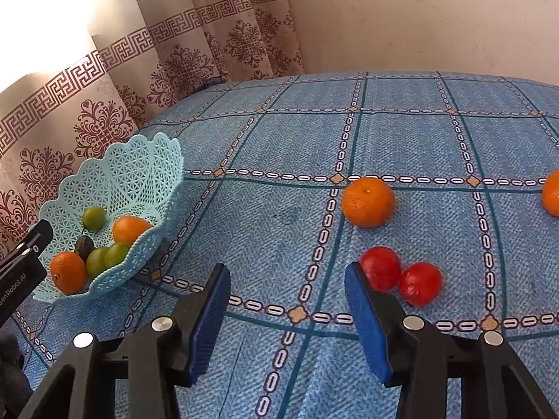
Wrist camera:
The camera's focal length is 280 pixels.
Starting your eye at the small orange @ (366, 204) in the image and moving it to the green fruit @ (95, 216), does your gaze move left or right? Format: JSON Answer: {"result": "left"}
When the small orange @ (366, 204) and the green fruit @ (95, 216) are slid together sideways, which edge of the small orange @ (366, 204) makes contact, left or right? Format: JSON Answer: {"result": "left"}
